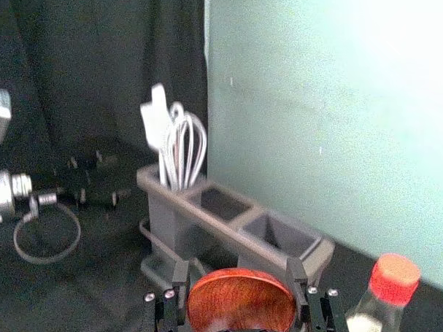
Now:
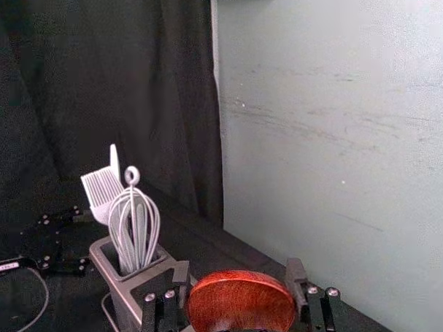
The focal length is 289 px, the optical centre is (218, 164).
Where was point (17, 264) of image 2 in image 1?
[55, 197]
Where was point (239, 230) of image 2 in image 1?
hidden
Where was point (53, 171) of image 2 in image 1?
[46, 136]
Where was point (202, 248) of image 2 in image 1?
hidden
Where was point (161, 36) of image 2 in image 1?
[156, 9]
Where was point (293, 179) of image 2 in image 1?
[275, 149]
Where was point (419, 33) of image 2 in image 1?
[389, 19]
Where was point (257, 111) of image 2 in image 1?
[245, 86]
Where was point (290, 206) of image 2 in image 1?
[271, 173]
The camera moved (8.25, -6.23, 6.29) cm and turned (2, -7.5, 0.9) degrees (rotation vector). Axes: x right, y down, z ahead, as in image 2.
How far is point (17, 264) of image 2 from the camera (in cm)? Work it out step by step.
Same point in image 1: (55, 197)
Lens distortion: small
Without the rotation = (55, 197) rotated by (-2, 7.5, -0.9) degrees = (102, 207)
Shift in x = 102 - 17 = 85 px
Pixels from centre = 102 - 218 = -116 px
Depth = (focal length * move right - pixels from centre * move ahead) / shift = (289 * 8.25 - (-116) * 6.29) / 85 = (2384.25 - (-729.64)) / 85 = 3113.89 / 85 = 36.6 cm
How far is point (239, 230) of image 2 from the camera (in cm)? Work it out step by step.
Same point in image 1: hidden, so can't triangulate
Depth ≈ 103.5 cm
